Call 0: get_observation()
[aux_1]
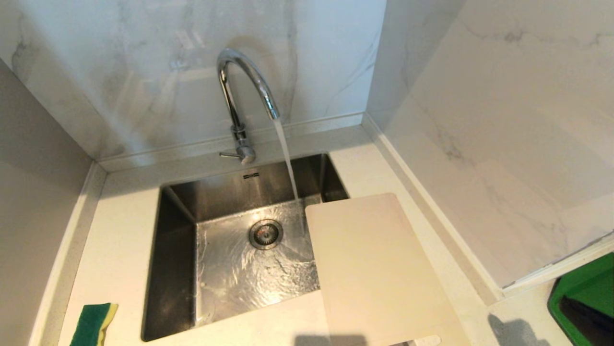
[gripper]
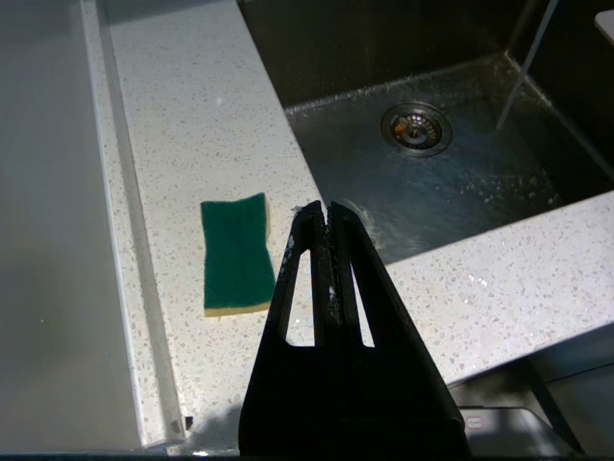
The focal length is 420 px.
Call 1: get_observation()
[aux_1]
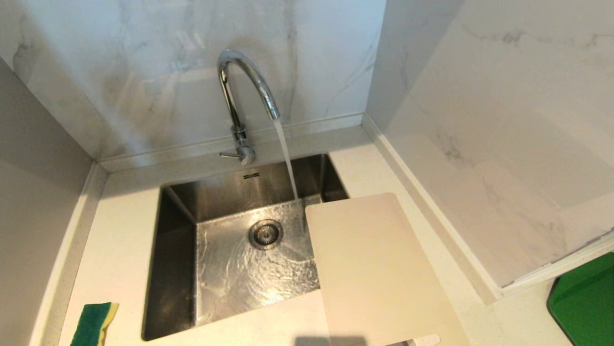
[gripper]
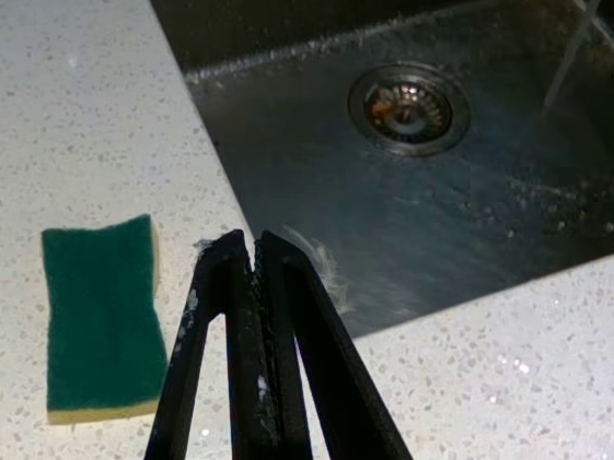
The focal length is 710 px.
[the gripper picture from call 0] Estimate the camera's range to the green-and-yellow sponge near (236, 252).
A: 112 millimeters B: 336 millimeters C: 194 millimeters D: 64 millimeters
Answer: B: 336 millimeters
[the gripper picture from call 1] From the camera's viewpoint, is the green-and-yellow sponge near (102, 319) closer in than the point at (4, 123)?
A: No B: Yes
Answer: B: Yes
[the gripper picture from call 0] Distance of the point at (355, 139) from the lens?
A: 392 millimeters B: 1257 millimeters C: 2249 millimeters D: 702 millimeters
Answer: D: 702 millimeters
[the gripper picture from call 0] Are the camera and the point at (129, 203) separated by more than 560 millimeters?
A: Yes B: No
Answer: B: No
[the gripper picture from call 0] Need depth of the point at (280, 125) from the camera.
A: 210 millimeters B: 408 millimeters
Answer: B: 408 millimeters
